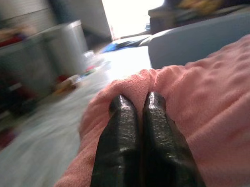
- I'd like to know which is nearer the camera: pixel (224, 87) or pixel (154, 110). Answer in a sentence.
- When pixel (224, 87) and pixel (154, 110) are compared by distance to the camera, the closer is pixel (154, 110).
- At what distance from the camera does pixel (27, 181) appear in m? Answer in a sentence.
- Pixel (27, 181) lies at roughly 0.900 m from the camera.
- Is the camera closer to pixel (203, 28) than to pixel (192, 126)? Write 1 for yes and 0 for no.
- 0
- Pixel (219, 61) and pixel (212, 149): which one is nearer to the camera? Answer in a sentence.
- Between pixel (219, 61) and pixel (212, 149), the one more in the foreground is pixel (212, 149).
- Distance, pixel (192, 126) to pixel (203, 28) in m? Answer in a sentence.
- Pixel (192, 126) and pixel (203, 28) are 0.282 m apart.
